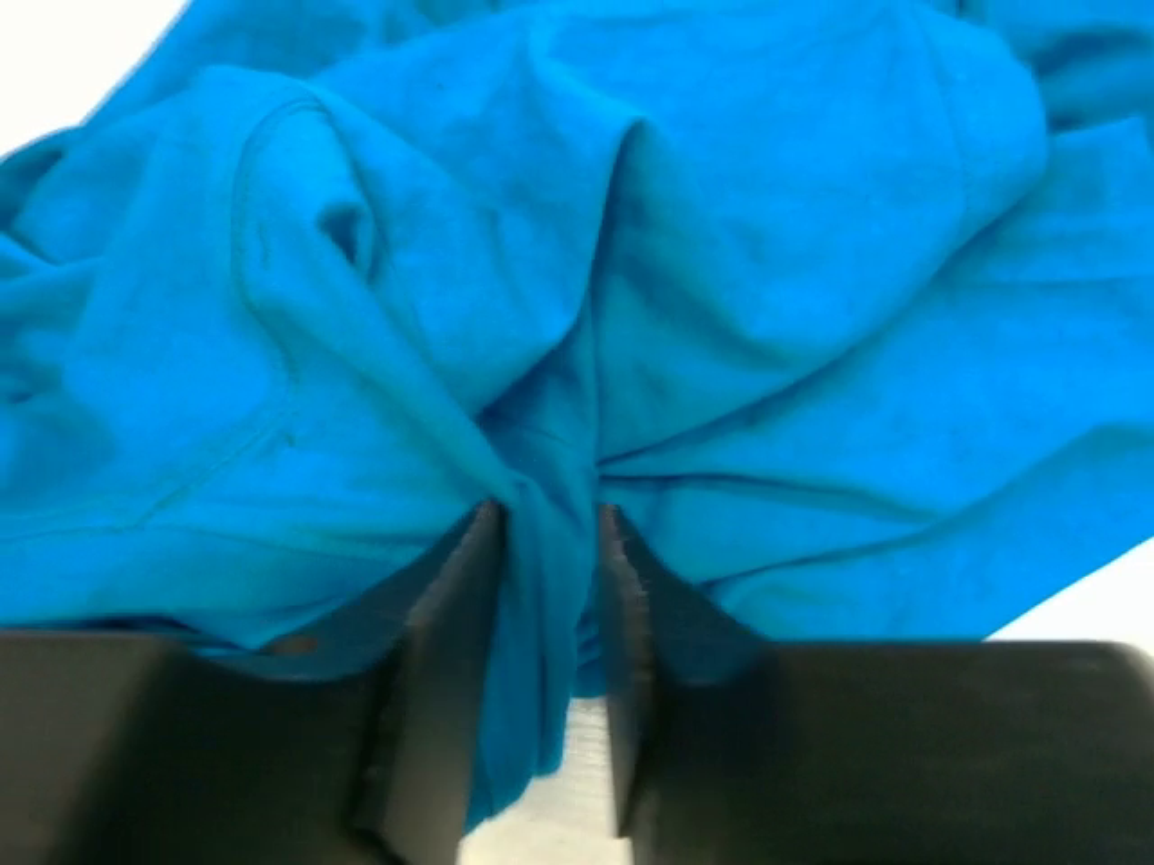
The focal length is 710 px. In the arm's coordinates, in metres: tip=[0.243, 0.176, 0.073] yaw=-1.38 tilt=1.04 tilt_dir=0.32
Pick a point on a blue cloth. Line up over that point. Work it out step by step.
Blue cloth: pixel (783, 280)
Where the gripper would land: (548, 521)
Offset right in the image ≈ 0.049 m
Offset up in the image ≈ 0.051 m
Image right, in the arm's axes = (cos(yaw), sin(yaw)) = (cos(-1.38), sin(-1.38)) = (0.190, -0.982)
Image up, in the arm's axes = (-sin(yaw), cos(yaw)) = (0.982, 0.190)
Move = offset right × image right + offset up × image up = 0.049 × (0.190, -0.982) + 0.051 × (0.982, 0.190) = (0.059, -0.038) m
Target = tip + move = (0.243, 0.176) + (0.059, -0.038) = (0.302, 0.138) m
Distance to move = √(0.059² + (-0.038)²) = 0.070 m
Lined up before the move (within 0.02 m)? 0.070 ≥ 0.02, so no
